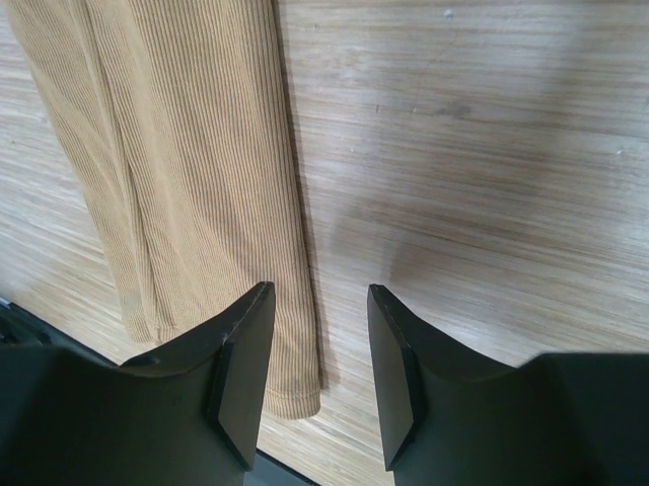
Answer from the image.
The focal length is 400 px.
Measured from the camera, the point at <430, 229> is 134 millimetres away.
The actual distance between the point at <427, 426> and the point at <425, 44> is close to 97 millimetres.
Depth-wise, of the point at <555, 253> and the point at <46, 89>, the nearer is the point at <555, 253>.
